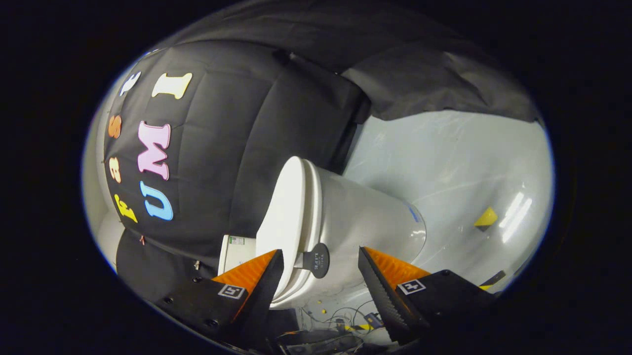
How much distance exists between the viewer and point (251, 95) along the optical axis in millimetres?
629

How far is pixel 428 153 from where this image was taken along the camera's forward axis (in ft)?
1.679

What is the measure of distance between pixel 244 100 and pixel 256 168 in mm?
442

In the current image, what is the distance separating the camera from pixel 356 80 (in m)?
0.747

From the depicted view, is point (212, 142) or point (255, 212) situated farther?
point (255, 212)

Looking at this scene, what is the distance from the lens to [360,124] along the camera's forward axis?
1.021 meters

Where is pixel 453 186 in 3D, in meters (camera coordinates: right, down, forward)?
(0.428, 0.024, 0.378)

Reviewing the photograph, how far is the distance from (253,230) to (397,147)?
113.1 cm

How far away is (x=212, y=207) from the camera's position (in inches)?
33.16

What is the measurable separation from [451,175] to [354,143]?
74.8cm

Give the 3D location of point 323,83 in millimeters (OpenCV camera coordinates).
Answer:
(14, -624, 742)

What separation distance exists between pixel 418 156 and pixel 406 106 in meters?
0.330

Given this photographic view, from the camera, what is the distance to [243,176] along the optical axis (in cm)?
83.6

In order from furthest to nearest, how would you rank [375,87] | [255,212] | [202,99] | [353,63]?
[255,212]
[375,87]
[353,63]
[202,99]

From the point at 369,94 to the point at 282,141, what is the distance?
0.621 metres

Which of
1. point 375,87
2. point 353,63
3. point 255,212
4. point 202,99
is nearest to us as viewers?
point 202,99

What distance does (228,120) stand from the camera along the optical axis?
2.128 feet

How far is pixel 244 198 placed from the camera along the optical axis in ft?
2.985

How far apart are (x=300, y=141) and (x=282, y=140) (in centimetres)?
10.7

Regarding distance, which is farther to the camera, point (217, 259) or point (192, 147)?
point (217, 259)

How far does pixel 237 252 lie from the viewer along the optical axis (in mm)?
521

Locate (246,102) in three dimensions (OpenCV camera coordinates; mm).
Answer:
(-370, -444, 640)

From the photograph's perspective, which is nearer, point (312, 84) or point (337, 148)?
point (312, 84)
